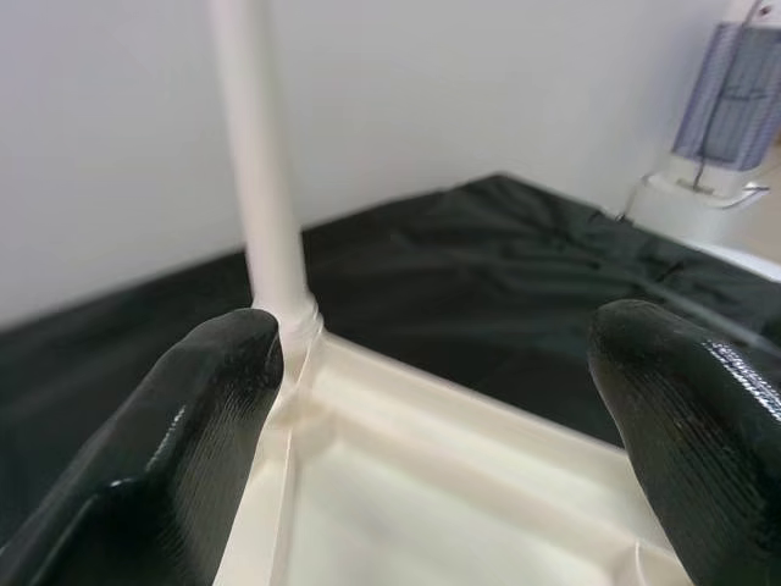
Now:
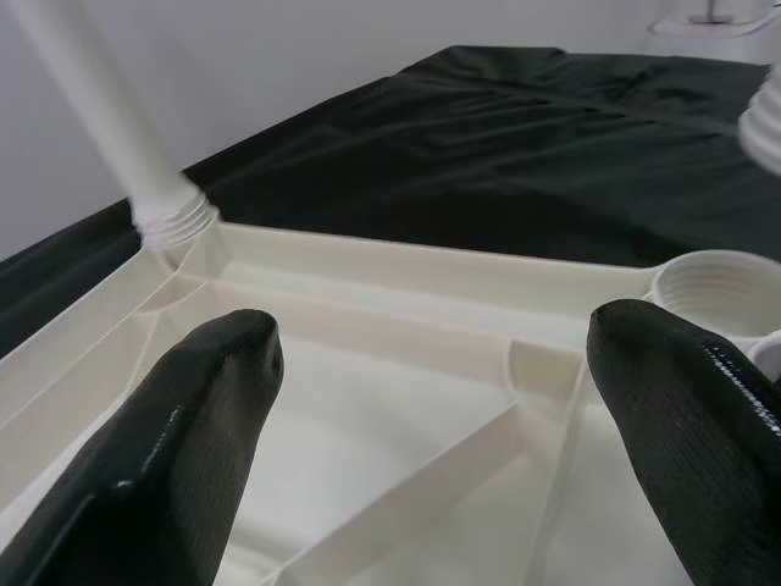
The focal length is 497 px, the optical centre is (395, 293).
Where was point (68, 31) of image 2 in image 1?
[263, 159]
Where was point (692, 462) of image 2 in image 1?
on the gripper
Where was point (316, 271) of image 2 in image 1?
[433, 414]
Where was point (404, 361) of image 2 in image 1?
[542, 537]
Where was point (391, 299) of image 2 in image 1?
[511, 461]
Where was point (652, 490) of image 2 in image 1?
on the gripper
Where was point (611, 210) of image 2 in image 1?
hidden
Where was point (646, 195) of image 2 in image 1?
hidden
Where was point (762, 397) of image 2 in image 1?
on the gripper
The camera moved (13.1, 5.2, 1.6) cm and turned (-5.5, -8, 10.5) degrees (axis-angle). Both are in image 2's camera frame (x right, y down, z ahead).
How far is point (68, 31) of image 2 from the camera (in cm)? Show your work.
In image 1: (263, 159)
Lens distortion: small
Corrected for the turn = (263, 159) rotated by (5.5, 8, -10.5) degrees = (306, 132)
Parallax in x = 306 - 68 = 238 px
Pixels from centre = 306 - 395 = -89 px
Depth = (focal length × move right - pixels from centre × move ahead) / parallax = (497 × 13.1 - (-89) × 1.6) / 238 = (6510.7 - (-142.4)) / 238 = 6653.1 / 238 = 28.0 cm
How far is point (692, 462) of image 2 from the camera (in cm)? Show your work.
In image 1: it moves with the camera, so can't triangulate
Depth ≈ 6.9 cm
